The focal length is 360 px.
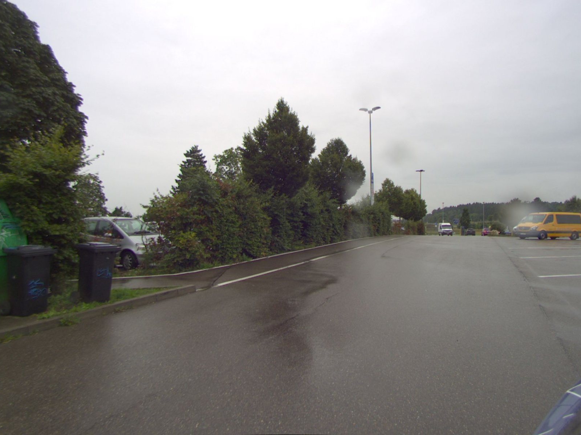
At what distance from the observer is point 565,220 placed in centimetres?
3014

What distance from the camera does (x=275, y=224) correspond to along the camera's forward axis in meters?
15.5

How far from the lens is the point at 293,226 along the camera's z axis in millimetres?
16281

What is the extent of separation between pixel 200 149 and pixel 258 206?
4853 cm

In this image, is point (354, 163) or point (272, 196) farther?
point (354, 163)

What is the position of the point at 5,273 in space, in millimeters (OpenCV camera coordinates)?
(-4036, 760, 5099)

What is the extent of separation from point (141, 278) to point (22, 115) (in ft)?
14.9

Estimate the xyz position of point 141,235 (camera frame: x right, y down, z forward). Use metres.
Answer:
(-4.59, 0.52, 11.14)

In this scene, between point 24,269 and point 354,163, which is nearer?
point 24,269

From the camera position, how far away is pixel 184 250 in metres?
9.76

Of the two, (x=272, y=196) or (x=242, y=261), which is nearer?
(x=242, y=261)

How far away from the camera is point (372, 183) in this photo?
98.7ft

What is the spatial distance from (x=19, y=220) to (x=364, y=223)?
22.2 m

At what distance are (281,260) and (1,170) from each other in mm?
7995

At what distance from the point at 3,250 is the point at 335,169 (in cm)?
1817

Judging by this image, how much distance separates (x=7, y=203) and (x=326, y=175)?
698 inches

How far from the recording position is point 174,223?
384 inches

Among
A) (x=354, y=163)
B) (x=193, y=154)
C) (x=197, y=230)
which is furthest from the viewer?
(x=193, y=154)

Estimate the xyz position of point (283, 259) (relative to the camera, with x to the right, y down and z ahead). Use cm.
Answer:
(-25, 135, 1203)

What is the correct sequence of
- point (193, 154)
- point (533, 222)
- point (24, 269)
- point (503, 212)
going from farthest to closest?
point (193, 154) → point (503, 212) → point (533, 222) → point (24, 269)

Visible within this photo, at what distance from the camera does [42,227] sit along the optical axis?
546 centimetres

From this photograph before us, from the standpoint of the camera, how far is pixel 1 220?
510cm

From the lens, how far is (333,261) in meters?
11.5
